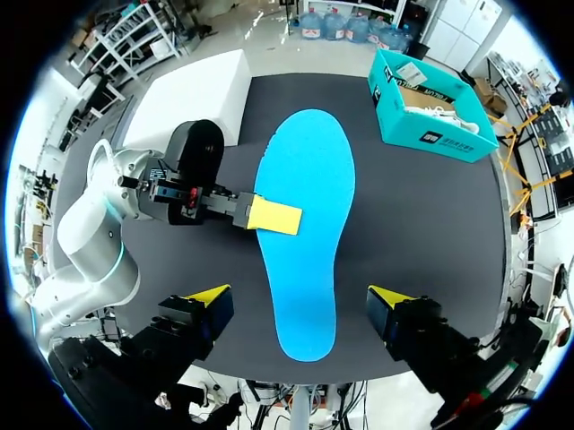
deeper of the point at (x=160, y=281) and the insole at (x=305, y=225) ... the point at (x=160, y=281)
estimated depth of the point at (x=414, y=239) ... 16.8 inches
d(the point at (x=229, y=253), the insole at (x=305, y=225)) ... 13.5 inches
extra camera distance the point at (x=350, y=223) compared to the point at (x=217, y=295) ... 14.0 inches
camera-nearest of the point at (x=229, y=253) and the point at (x=296, y=172) ... the point at (x=296, y=172)
d(the point at (x=414, y=239), the point at (x=350, y=223)) ... 7.3 inches
measured depth of the point at (x=349, y=235) ... 17.1 inches
Euclidean distance the point at (x=349, y=235) to the point at (x=160, y=281) ... 22.0 inches
